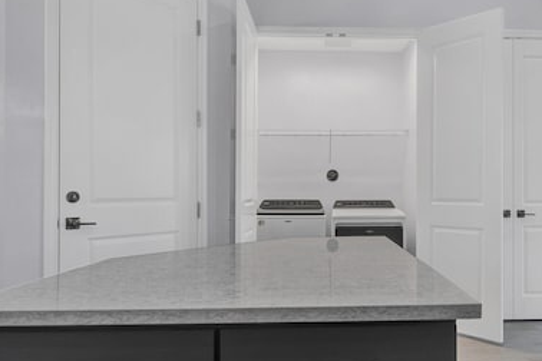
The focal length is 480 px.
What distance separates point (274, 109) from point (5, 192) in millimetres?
2926

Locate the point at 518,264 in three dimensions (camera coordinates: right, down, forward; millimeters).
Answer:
(1955, 663, 3584)

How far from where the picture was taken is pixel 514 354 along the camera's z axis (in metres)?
2.92

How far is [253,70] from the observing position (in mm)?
3580

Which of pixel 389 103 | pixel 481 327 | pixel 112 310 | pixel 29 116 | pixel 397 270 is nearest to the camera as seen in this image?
pixel 112 310

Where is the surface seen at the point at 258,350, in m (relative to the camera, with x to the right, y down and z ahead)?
(-0.02, 0.31, 0.88)

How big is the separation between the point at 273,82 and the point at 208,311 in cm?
436

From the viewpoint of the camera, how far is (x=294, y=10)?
3.72 m

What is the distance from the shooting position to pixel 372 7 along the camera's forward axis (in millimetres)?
3689

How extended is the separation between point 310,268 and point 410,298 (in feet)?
1.34

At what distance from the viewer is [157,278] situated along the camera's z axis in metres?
1.19

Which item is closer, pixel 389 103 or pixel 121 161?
pixel 121 161

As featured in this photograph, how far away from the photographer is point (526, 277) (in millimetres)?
3589

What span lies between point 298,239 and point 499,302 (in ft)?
6.30

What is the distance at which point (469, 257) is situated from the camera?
328cm

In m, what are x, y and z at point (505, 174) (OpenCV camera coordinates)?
(1.84, -0.05, 3.58)

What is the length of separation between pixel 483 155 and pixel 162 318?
2893 millimetres

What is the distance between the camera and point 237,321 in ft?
2.82

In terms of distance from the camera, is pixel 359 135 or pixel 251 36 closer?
pixel 251 36

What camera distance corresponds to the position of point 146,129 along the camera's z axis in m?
2.99

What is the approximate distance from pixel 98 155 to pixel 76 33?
25.5 inches

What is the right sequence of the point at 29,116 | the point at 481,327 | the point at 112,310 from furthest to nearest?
1. the point at 481,327
2. the point at 29,116
3. the point at 112,310

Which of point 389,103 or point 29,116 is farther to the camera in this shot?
point 389,103
